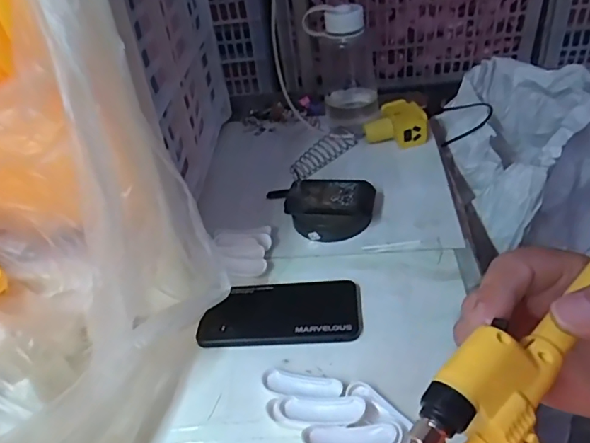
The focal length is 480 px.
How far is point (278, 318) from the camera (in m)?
0.48
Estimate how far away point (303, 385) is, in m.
0.41
